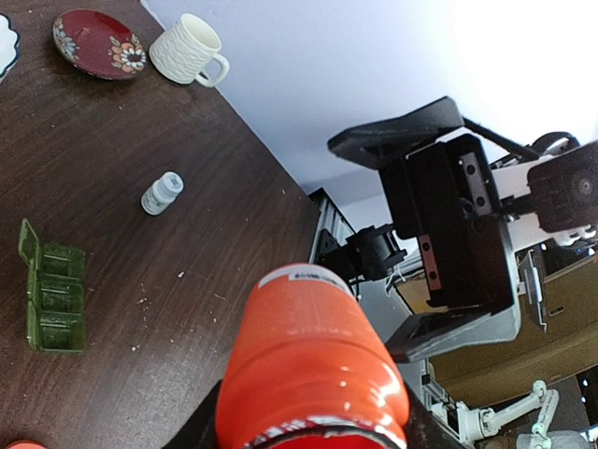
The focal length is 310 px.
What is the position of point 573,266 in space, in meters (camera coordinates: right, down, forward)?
(2.443, 0.292, 2.175)

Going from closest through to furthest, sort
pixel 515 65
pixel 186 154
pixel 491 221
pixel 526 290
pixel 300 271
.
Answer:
pixel 300 271 → pixel 491 221 → pixel 186 154 → pixel 515 65 → pixel 526 290

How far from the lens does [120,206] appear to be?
296mm

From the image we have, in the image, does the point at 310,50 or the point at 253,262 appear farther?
the point at 310,50

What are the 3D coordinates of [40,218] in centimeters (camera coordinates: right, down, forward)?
(-24.0, -1.4, 21.4)

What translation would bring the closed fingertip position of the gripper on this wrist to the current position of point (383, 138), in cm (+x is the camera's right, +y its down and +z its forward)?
(3.5, -9.8, 4.8)

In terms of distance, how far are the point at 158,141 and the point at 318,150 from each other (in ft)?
1.191

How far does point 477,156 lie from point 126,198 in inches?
13.03

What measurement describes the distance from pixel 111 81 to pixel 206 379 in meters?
0.396

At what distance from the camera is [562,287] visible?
214.5 centimetres

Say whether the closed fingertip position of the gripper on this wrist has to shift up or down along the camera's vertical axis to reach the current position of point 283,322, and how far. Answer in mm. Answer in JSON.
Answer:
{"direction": "up", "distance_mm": 30}

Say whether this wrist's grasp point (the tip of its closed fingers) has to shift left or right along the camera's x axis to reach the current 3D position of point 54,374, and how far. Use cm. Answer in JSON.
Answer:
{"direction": "left", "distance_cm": 20.0}

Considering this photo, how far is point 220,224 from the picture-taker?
41.6 centimetres

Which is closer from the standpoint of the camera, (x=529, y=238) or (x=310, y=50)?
(x=529, y=238)

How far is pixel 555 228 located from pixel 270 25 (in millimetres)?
599

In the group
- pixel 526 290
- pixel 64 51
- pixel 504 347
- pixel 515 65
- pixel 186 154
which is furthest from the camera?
pixel 504 347

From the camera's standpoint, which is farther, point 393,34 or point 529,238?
point 393,34

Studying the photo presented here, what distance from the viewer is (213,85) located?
0.499 metres

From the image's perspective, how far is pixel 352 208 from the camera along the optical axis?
0.760 metres

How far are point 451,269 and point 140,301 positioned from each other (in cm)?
27.2

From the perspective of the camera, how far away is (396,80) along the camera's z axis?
0.548 metres

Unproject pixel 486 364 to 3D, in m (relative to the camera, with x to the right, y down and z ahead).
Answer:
(1.536, 1.113, 2.250)

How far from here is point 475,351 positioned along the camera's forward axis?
241.9cm

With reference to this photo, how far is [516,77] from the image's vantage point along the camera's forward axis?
48.7 centimetres

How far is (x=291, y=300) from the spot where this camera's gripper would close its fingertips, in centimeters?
3.3

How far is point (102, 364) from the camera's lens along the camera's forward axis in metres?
0.214

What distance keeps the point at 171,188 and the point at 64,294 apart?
15.0 centimetres
